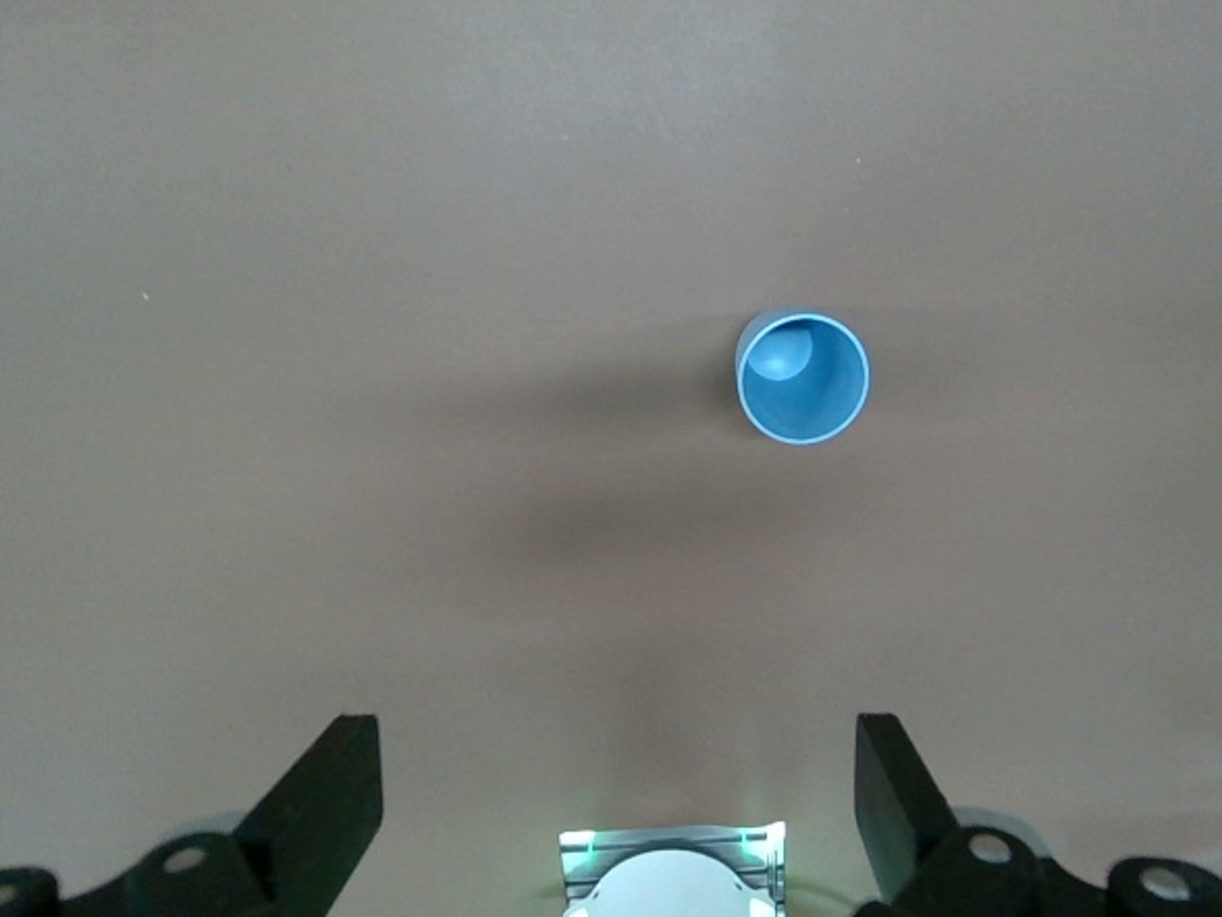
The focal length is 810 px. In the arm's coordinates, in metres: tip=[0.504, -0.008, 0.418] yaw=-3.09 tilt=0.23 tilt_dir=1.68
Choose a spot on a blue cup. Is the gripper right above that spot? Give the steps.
Blue cup: at (801, 364)
Where the gripper would land: (647, 329)
Gap right in the image: about 0.107 m
Gap up in the image: about -0.026 m
Image right, in the arm's axes = (cos(yaw), sin(yaw)) = (cos(-3.09), sin(-3.09)) = (-0.999, -0.052)
Image up, in the arm's axes = (-sin(yaw), cos(yaw)) = (0.052, -0.999)
Move = gap right * image right + gap up * image up = 0.107 * (-0.999, -0.052) + (-0.026) * (0.052, -0.999) = (-0.108, 0.020) m
Target = tip + move = (0.504, -0.008) + (-0.108, 0.020) = (0.396, 0.012) m
Length of the move = sqrt((-0.108)^2 + 0.020^2) = 0.110 m
Lined up (within 0.02 m)? 0.110 >= 0.02, so no
